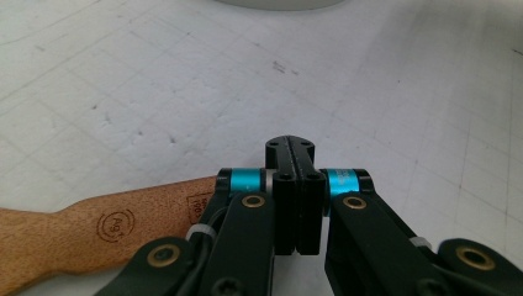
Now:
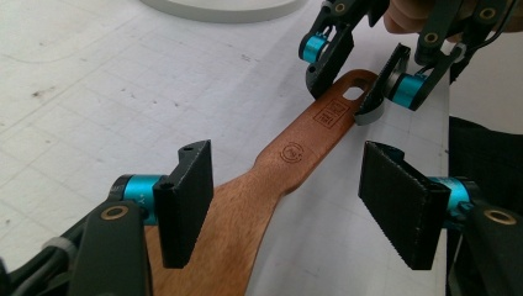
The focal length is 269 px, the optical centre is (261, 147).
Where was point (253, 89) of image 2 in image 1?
[287, 121]
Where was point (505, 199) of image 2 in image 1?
out of view
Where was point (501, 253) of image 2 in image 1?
on the gripper
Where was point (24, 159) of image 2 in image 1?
out of view
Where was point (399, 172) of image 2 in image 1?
on the gripper
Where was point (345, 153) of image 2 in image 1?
hidden
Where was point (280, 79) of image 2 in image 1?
[326, 107]
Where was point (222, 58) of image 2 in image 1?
[246, 65]
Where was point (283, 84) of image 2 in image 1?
[330, 116]
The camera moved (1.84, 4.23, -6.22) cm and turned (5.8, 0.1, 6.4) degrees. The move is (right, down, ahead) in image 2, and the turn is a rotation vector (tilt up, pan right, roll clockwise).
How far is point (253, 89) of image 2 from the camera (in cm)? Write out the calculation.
Same point in image 1: (287, 121)
Lens distortion: small
With the camera's turn undone = (287, 121) rotated by (-5.8, -0.1, -6.4) degrees = (285, 146)
Disparity in y = 146 - 89 = 57 px
Pixels from centre = 146 - 147 = -1 px
Depth = (focal length · move down - pixels from centre · move ahead) / disparity = (269 · 4.23 - (-1) · (-6.22)) / 57 = (1137.87 - 6.22) / 57 = 1131.65 / 57 = 19.9 cm
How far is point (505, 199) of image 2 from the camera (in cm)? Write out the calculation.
Same point in image 1: out of view, so can't triangulate
Estimated depth ≈ 23.7 cm
